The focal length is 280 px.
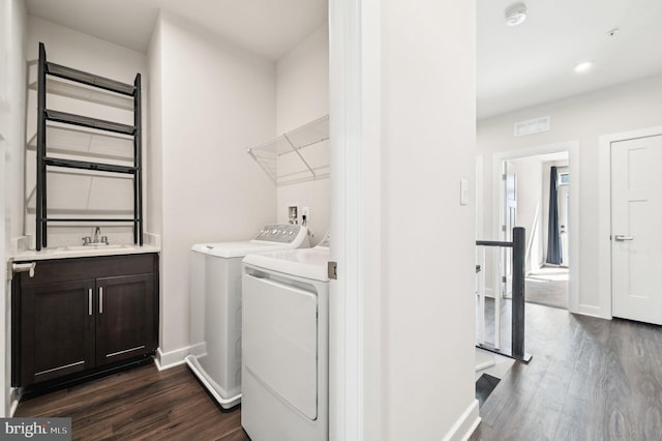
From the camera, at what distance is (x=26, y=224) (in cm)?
213

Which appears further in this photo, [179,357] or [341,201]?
[179,357]

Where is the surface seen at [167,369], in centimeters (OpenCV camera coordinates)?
(-121, 109, 210)

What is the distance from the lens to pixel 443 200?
50.1 inches

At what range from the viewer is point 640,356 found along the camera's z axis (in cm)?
228

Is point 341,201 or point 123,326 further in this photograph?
point 123,326

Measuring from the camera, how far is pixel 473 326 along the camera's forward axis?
1.52 metres

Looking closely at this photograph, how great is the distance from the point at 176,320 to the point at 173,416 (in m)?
0.74

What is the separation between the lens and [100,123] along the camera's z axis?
2.28 m

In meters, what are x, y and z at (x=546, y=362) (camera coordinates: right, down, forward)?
(1.66, 1.09, 2.19)

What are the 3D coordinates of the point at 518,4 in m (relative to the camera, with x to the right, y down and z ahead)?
(1.29, -1.48, 1.96)

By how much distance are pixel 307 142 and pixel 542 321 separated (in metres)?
3.18

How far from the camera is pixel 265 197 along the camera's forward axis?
2762mm

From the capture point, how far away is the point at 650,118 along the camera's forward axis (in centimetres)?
292

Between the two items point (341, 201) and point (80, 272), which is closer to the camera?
point (341, 201)

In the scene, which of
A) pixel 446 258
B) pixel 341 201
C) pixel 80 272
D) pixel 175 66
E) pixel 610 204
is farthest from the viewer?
pixel 610 204

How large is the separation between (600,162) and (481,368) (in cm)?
277

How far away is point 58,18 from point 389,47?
9.07 ft

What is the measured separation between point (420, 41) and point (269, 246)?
149 cm

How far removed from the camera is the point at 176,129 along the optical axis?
86.7 inches

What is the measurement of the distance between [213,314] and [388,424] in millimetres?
1217

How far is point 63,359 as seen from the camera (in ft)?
5.95

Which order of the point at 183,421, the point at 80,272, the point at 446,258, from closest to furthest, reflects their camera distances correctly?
the point at 446,258, the point at 183,421, the point at 80,272
